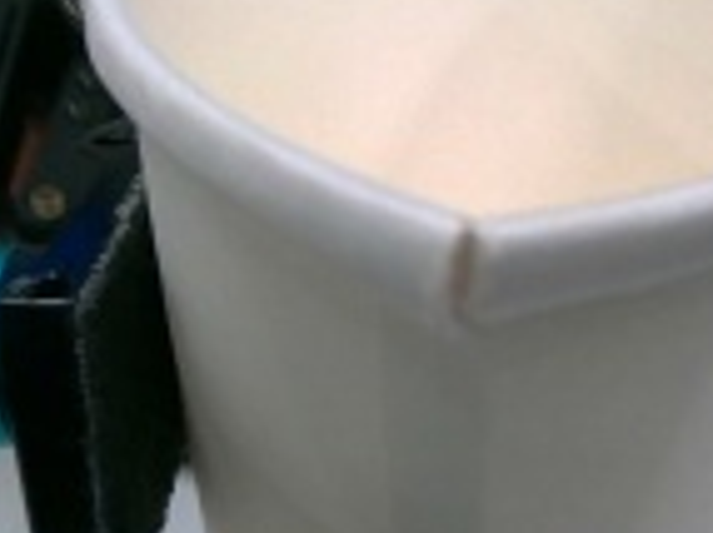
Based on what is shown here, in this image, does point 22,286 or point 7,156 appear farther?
point 7,156

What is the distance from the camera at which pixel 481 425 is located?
0.061m

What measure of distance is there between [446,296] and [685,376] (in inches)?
0.64

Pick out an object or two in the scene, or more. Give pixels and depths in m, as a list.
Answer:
- cup [526,470]: 0.063 m

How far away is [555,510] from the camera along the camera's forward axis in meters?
0.065

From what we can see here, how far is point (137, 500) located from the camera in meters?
0.087

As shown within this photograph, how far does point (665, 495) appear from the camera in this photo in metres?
0.066

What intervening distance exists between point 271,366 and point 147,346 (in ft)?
0.069

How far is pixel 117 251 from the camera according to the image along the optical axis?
8.2cm

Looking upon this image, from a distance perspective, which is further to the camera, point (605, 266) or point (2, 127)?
point (2, 127)

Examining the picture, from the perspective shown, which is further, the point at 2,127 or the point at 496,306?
the point at 2,127

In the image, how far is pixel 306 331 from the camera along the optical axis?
0.063 metres

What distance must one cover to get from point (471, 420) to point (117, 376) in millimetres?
31

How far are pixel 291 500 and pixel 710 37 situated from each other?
56mm

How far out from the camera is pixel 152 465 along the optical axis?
3.50 inches

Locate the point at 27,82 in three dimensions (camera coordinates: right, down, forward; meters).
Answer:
(-0.061, -0.034, 0.204)

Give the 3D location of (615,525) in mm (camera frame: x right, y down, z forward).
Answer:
(16, 16, 67)

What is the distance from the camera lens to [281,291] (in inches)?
2.46
